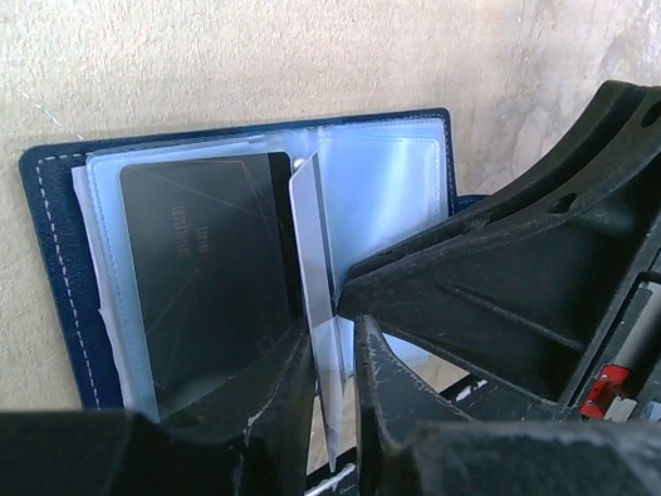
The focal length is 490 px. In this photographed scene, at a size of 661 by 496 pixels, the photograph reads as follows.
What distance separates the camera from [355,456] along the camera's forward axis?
0.691 ft

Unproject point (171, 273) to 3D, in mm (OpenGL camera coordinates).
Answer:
(-45, -7, -143)

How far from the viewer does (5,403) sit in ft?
0.43

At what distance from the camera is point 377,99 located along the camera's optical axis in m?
0.19

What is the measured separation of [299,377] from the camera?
99 millimetres

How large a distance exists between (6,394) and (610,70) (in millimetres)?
348

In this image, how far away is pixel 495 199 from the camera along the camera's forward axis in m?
0.17

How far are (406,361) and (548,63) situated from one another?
7.02 inches

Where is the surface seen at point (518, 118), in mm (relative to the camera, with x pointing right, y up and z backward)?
(98, 68, -249)

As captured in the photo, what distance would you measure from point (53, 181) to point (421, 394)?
4.01 inches

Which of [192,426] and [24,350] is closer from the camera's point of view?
[192,426]

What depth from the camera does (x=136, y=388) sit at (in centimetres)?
14.2

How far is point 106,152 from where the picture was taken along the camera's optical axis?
128 millimetres

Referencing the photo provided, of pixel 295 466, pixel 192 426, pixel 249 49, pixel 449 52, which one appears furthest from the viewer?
pixel 449 52

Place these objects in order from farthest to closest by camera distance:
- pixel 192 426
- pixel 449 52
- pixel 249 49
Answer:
1. pixel 449 52
2. pixel 249 49
3. pixel 192 426

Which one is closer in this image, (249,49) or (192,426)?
(192,426)

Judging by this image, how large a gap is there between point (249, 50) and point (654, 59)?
0.33 m

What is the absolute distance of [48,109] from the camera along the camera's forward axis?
0.13m

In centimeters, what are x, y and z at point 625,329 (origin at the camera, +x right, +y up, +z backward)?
(8.7, -2.4, -13.8)

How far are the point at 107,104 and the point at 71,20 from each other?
0.02 m

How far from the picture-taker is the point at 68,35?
12.8cm

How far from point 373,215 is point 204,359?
80 millimetres

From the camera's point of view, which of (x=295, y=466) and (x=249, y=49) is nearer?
(x=295, y=466)
